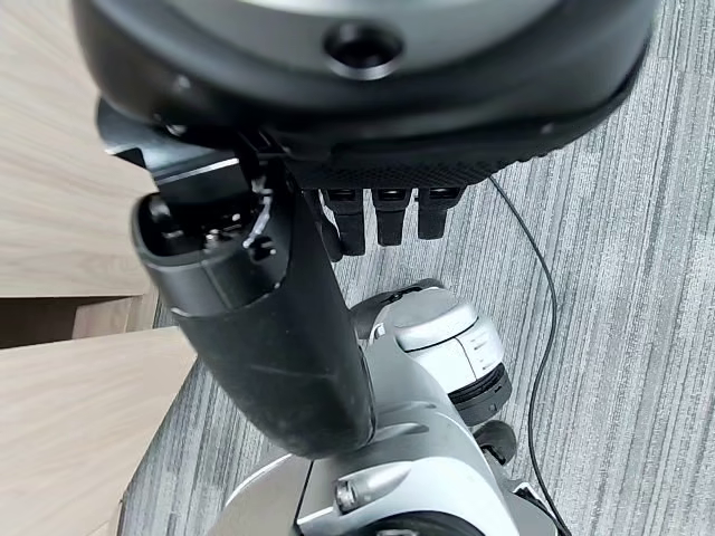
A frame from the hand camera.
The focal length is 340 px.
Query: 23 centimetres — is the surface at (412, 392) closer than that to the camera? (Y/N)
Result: Y
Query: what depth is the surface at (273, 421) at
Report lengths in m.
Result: 0.086 metres
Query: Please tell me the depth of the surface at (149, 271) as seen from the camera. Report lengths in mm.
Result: 63 millimetres
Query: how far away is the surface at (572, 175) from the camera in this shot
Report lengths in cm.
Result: 55.8 centimetres
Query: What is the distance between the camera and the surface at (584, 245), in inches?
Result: 21.8 inches
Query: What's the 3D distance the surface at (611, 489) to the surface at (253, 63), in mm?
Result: 746 millimetres
